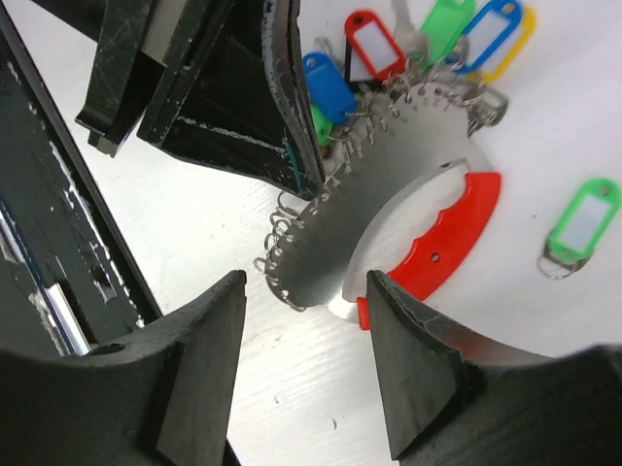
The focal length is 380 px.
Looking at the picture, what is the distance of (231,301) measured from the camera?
120mm

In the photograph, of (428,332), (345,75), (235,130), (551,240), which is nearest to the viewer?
(428,332)

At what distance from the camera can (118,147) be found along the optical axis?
0.443 feet

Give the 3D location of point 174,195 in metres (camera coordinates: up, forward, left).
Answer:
(0.026, 0.253, 0.091)

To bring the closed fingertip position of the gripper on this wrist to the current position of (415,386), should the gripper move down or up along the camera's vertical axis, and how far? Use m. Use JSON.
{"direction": "down", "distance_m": 0.017}

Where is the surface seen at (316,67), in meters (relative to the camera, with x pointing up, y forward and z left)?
(0.100, 0.226, -0.003)

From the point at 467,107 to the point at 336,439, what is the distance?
214 mm

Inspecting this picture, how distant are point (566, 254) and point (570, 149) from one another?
0.193ft

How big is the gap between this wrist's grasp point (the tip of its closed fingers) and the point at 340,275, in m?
0.07

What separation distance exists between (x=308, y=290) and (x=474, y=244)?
98 mm

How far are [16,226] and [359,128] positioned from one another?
0.838 ft

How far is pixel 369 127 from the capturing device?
0.686 ft

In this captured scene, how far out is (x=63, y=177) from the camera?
268 mm

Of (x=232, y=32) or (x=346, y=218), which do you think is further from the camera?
(x=346, y=218)

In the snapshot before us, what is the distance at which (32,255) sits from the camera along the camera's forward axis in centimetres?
27.2

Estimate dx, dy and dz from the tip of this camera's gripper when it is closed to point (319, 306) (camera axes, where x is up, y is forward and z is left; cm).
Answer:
(-2.8, 8.7, -0.7)

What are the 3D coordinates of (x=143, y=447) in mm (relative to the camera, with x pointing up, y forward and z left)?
(-37, 65, 29)

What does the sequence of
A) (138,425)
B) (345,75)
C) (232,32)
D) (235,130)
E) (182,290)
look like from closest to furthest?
(138,425), (232,32), (235,130), (345,75), (182,290)

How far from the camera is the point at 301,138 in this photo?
159 millimetres

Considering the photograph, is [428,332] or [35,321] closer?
[428,332]

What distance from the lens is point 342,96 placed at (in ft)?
0.73

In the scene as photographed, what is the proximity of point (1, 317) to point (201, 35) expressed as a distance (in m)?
0.28

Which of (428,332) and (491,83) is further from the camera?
(491,83)

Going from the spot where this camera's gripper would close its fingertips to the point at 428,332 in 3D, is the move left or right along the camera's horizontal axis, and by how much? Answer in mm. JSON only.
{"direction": "right", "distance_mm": 28}

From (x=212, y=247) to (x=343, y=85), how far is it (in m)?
0.13

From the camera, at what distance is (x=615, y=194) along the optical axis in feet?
0.66

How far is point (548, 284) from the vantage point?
0.21m
